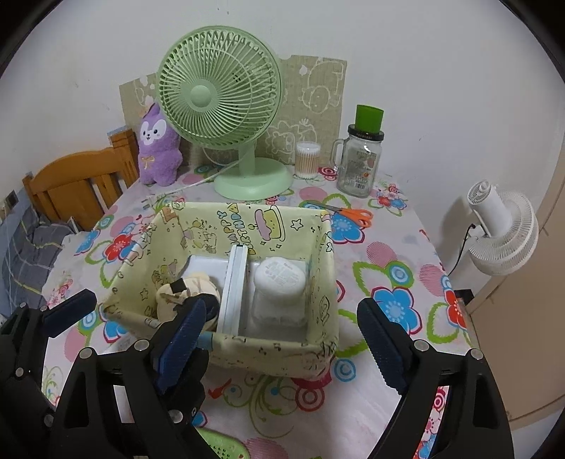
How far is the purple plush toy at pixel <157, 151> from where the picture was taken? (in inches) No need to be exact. About 17 inches.
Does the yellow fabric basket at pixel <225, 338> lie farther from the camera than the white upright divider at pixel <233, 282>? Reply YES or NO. NO
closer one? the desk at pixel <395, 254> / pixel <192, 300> That's pixel <192, 300>.
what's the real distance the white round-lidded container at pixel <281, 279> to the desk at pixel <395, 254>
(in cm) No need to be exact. My estimate is 21 centimetres.
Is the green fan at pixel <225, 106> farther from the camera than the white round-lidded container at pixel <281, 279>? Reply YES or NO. YES
